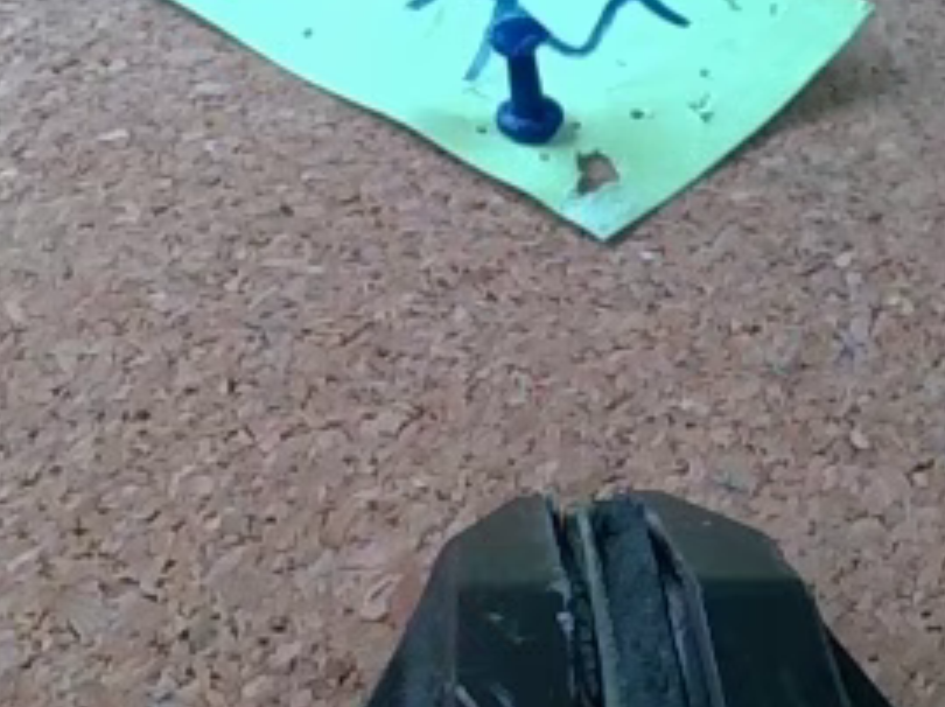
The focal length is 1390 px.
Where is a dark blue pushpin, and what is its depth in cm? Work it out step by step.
Location: (526, 113)
Edge pixels: (521, 14), (532, 146)
Size in pixels = √((532 − 521)² + (146 − 14)²) = 132 px
Real size ≈ 1.4 cm
Distance from the camera = focal length × real size ÷ size in pixels = 1390 × 1.4 ÷ 132 = 14.7 cm
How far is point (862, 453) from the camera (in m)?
0.123
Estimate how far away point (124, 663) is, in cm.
10.6
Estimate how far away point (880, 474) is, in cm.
12.1
